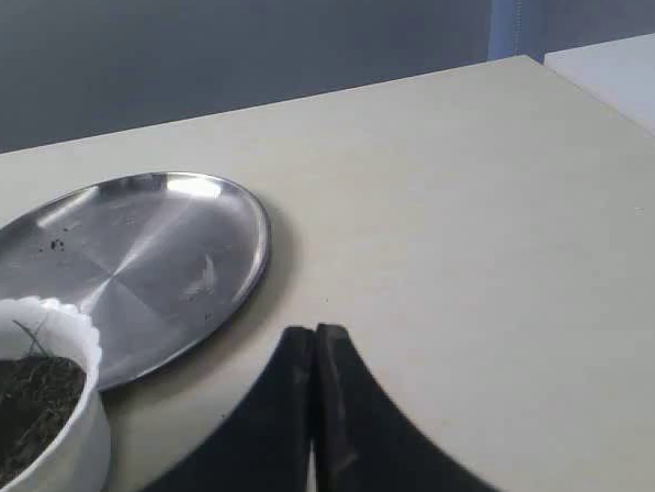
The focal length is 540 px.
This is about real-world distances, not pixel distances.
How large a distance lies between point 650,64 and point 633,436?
0.484 metres

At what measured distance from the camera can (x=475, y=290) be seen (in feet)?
1.215

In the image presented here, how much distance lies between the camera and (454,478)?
0.218 ft

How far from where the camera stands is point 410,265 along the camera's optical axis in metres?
0.398

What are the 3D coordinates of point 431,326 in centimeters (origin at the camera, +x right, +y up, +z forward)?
(6.7, -5.1, 35.1)

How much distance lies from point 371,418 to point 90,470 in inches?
9.63

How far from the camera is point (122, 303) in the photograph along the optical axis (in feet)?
1.332

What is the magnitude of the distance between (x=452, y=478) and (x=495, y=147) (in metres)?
0.480

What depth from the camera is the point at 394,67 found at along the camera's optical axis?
913 millimetres

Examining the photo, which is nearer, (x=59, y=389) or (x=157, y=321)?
(x=59, y=389)

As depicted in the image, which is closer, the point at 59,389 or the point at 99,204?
the point at 59,389

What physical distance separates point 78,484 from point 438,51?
2.787 feet

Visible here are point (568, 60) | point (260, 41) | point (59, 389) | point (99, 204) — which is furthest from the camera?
point (260, 41)

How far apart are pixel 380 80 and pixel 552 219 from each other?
57.1cm

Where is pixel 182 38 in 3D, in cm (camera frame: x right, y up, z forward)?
(-22.2, 31.6, 81.4)

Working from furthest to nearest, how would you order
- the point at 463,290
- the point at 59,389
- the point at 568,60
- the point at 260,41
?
the point at 260,41
the point at 568,60
the point at 463,290
the point at 59,389

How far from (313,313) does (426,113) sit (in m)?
0.305

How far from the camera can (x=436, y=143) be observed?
20.90 inches

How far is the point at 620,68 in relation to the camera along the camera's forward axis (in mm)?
603

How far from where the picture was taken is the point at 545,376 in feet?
1.026

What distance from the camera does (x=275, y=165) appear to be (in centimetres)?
53.8

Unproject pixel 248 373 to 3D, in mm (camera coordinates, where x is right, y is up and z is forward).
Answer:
(-49, -79, 340)
